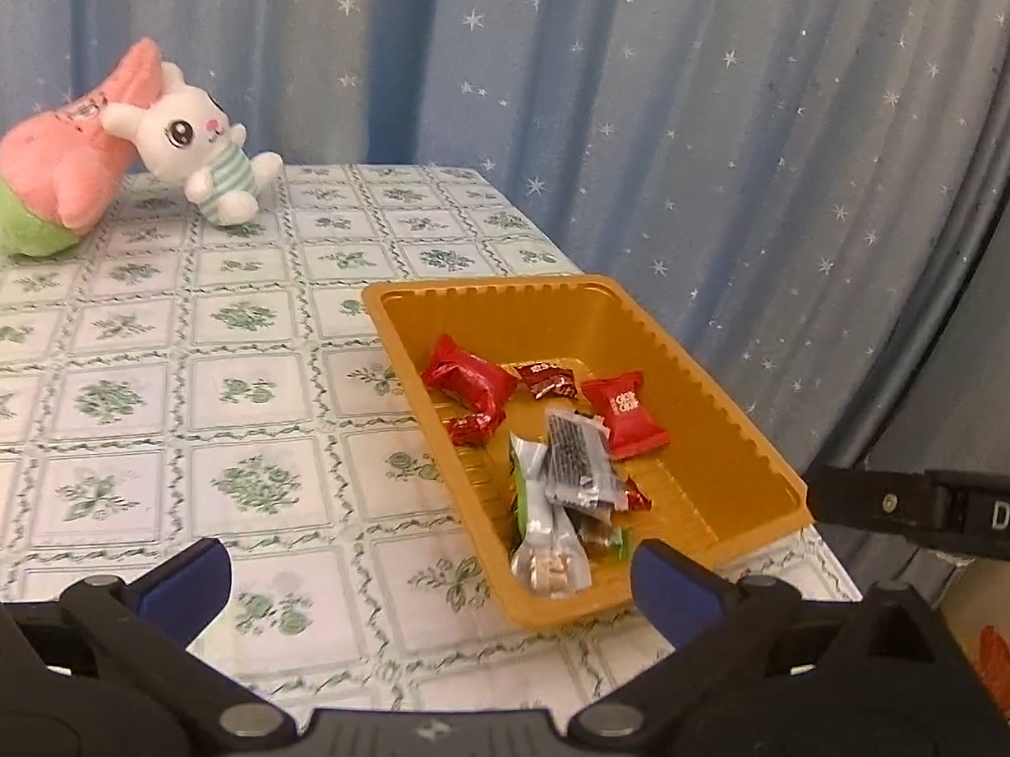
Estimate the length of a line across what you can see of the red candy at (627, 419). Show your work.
Actual size ≈ 5.9 cm
Edge pixels: (610, 378), (642, 454)
Apparent size = sqrt((642 - 610)^2 + (454 - 378)^2) = 82 px
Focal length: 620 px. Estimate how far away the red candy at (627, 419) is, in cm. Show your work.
Distance = focal length * actual size / apparent size = 620 * 5.9 / 82 = 44.6 cm
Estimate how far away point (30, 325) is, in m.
0.429
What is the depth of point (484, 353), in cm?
47.0
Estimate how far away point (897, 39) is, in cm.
70.9
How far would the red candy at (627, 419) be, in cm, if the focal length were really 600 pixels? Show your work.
Distance = focal length * actual size / apparent size = 600 * 5.9 / 82 = 43.2 cm
